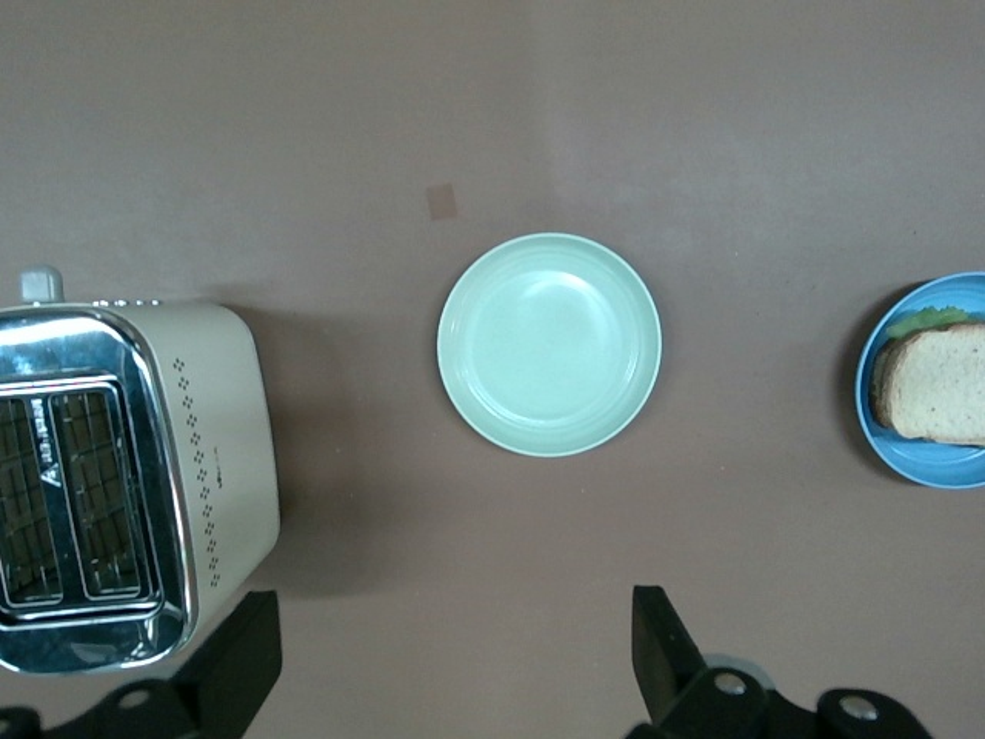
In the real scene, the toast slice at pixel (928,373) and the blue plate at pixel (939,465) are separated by 10.5 cm, point to point.
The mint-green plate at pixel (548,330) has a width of 20.0 cm.
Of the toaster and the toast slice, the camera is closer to the toaster.
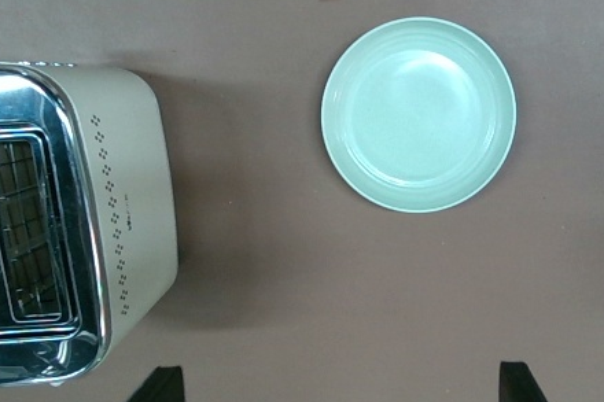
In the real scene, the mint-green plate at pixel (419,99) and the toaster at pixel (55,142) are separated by 33.1 cm, point to point.
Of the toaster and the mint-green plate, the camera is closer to the toaster.
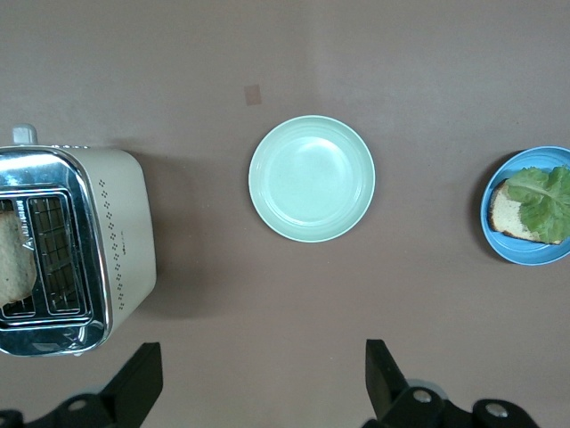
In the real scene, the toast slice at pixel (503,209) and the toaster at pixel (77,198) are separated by 61.9 cm, point to point.
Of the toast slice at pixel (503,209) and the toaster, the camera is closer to the toaster.
